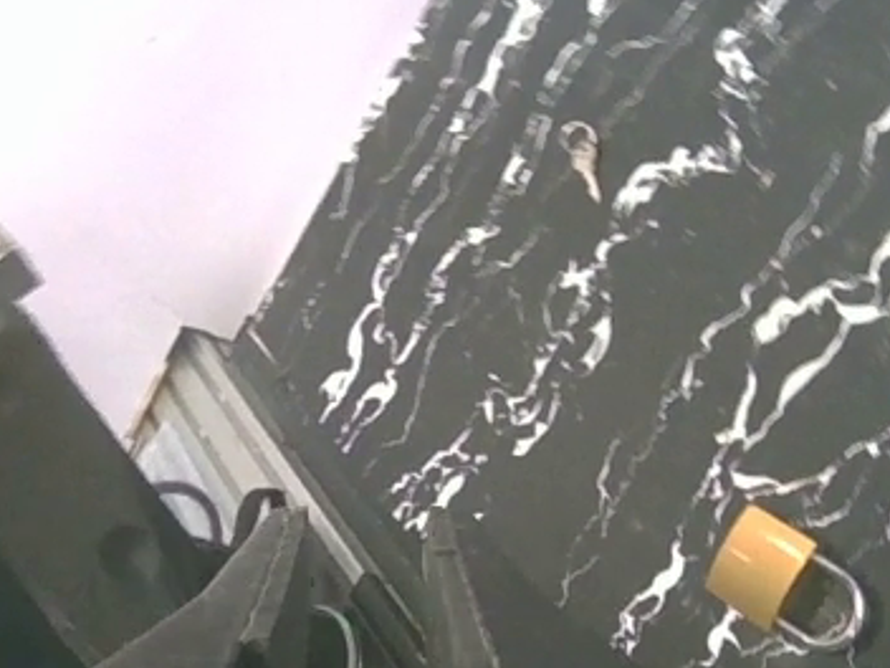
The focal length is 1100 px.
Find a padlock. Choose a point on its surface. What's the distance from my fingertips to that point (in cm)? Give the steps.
Where the fingertips would meet: pixel (369, 526), depth ≈ 14.9 cm
Padlock: pixel (764, 562), depth ≈ 39.0 cm
Ahead = object depth - fingertip depth = 39.0 - 14.9 = 24.1 cm
Right of the fingertips ≈ 13.8 cm
Down from the fingertips ≈ 4.4 cm
Total distance = √(ahead² + right² + down²) = √(24.1² + 13.8² + 4.4²) = 28.1 cm
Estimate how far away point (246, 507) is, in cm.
68.3
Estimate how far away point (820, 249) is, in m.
0.424
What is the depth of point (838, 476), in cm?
39.2
